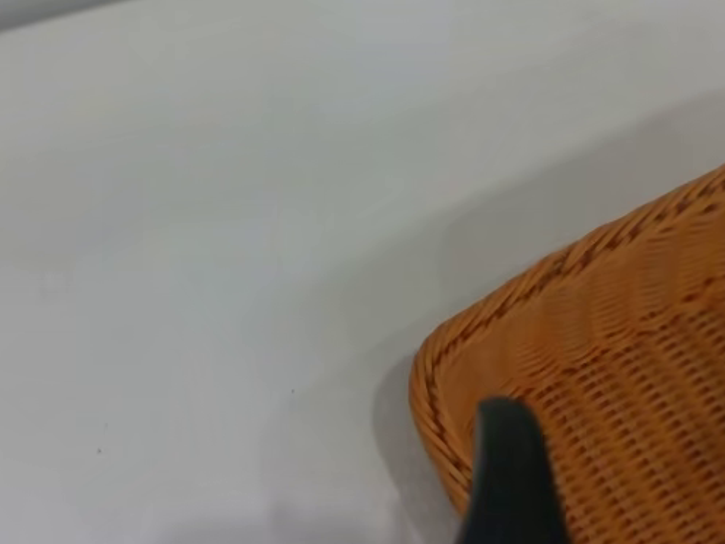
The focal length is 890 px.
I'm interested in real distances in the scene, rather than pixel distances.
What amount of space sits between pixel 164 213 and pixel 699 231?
0.280 metres

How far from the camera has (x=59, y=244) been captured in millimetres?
484

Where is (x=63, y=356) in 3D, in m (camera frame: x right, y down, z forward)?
(-0.154, 0.044, 0.463)

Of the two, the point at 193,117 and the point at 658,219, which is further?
the point at 193,117

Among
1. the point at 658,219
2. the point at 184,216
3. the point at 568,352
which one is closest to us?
the point at 658,219

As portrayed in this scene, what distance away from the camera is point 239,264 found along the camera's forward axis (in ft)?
1.598

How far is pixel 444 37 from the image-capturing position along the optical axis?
1.794 ft

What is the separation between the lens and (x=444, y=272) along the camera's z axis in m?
0.494

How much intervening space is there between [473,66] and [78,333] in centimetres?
27.6

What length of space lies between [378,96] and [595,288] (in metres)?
0.183

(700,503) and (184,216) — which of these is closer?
(700,503)

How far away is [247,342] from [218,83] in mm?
159

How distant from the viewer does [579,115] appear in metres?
0.534

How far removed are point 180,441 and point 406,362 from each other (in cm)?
12.3

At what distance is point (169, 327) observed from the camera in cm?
47.2

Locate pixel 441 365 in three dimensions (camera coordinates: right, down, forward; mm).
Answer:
(34, 40, 380)

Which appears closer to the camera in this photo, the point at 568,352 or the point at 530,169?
the point at 568,352

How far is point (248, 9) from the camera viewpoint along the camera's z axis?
544 millimetres

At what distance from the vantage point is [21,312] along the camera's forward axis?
470 mm

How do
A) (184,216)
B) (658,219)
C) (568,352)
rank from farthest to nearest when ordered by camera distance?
1. (184,216)
2. (568,352)
3. (658,219)

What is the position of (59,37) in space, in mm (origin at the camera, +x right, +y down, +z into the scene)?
(-179, -139, 529)

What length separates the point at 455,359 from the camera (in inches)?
15.22

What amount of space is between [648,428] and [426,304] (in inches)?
5.10
